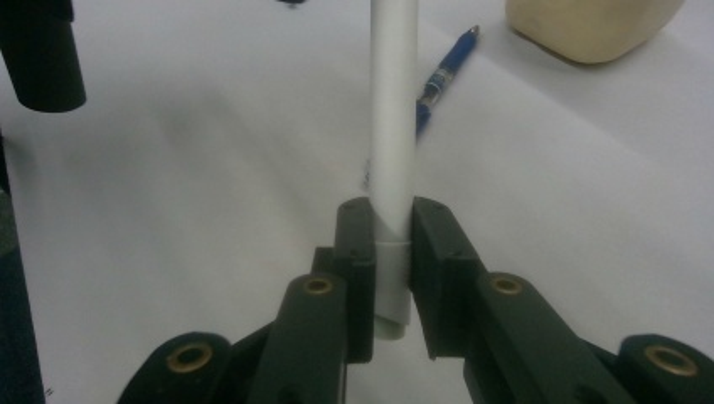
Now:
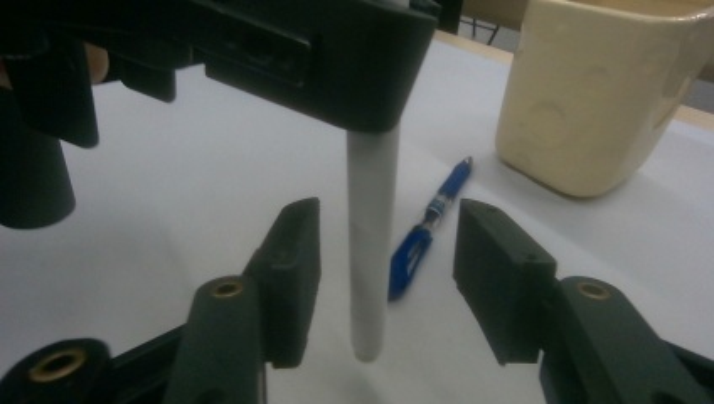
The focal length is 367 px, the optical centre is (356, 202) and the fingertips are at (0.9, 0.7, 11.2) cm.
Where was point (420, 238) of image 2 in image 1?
[418, 113]
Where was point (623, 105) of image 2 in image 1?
out of view
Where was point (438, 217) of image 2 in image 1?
[438, 93]
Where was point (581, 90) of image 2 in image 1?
out of view
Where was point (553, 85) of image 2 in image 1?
out of view
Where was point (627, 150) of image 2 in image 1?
[646, 6]
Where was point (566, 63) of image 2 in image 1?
out of view
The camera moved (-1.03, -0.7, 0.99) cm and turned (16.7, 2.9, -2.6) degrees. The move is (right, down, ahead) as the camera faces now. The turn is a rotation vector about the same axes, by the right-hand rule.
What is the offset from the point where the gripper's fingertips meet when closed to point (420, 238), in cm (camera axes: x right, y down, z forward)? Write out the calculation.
Match in image 1: (418, 113)
Lens distortion: small
Corrected for the turn = (418, 113) rotated by (-16.7, -2.9, 2.6) degrees = (399, 224)
Disparity in x = 399 - 420 = -21 px
Pixels from centre = 399 - 356 = 43 px
Depth = (focal length * move right - pixels from centre * move ahead) / disparity = (367 * (-1.03) - 43 * 0.99) / (-21) = (-378.01 - 42.57) / (-21) = -420.58 / (-21) = 20.0 cm
Right of the camera = (x - centre x) * depth / focal length = (420 - 356) * 20.0 / 367 = 3.5 cm
Down from the camera = (y - centre y) * depth / focal length = (238 - 202) * 20.0 / 367 = 2.0 cm
From the fingertips = (right, down, depth) - fingertips = (3.5, 2.0, 20.0) - (0.9, 0.7, 11.2) = (2.6, 1.3, 8.8) cm
Between the fingers? no
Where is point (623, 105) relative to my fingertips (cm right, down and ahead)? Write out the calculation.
Match in image 1: out of view, so can't triangulate
Depth by eye: about 18.8 cm
Right of the camera: about 13.9 cm
Down from the camera: about -5.0 cm
From the fingertips = (right, down, depth) - fingertips = (13.9, -5.0, 18.8) - (0.9, 0.7, 11.2) = (13.0, -5.7, 7.6) cm
Between the fingers? no
